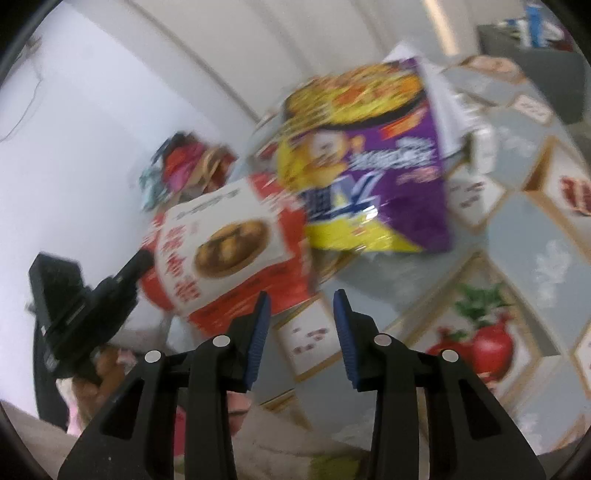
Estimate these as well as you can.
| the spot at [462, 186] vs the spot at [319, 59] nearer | the spot at [462, 186] |
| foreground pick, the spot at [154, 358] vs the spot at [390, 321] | the spot at [154, 358] |
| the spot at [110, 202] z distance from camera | 105.5 cm |
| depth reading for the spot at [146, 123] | 94.9 cm |
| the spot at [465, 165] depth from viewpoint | 18.3 cm |
